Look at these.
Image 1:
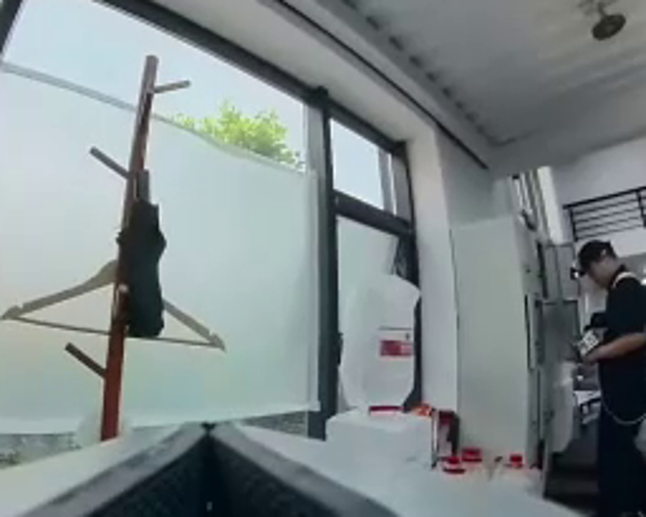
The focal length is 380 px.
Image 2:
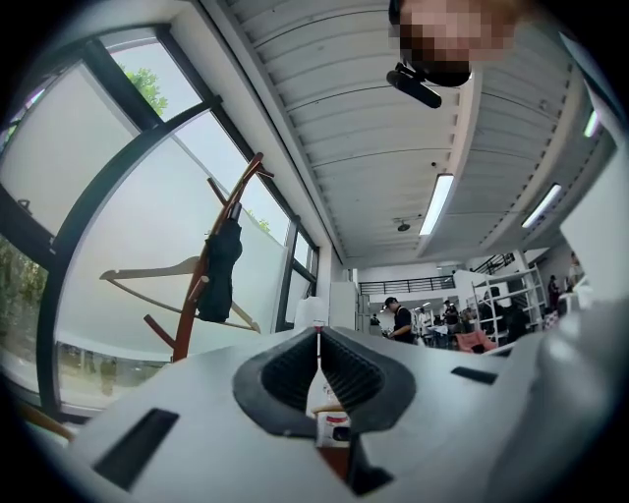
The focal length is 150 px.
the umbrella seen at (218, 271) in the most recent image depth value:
0.29 m
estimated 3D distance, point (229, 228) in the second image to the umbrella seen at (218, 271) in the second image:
0.12 m
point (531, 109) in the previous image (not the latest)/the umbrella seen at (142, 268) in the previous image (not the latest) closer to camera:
the umbrella seen at (142, 268) in the previous image (not the latest)
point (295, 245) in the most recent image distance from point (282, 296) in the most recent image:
0.72 m
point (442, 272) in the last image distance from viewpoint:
4.73 m
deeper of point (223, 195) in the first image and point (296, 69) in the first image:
point (296, 69) in the first image
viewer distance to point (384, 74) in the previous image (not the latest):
2.36 m
